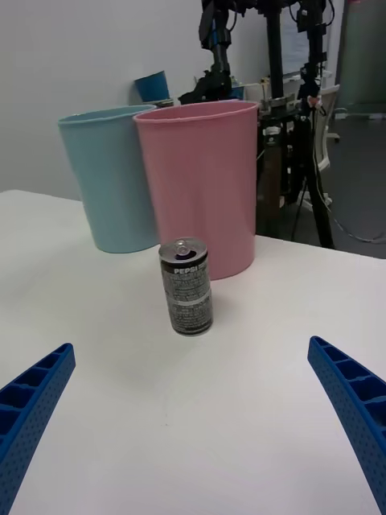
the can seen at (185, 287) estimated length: 11 cm
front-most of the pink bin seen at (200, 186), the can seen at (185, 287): The can
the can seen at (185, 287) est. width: 5 cm
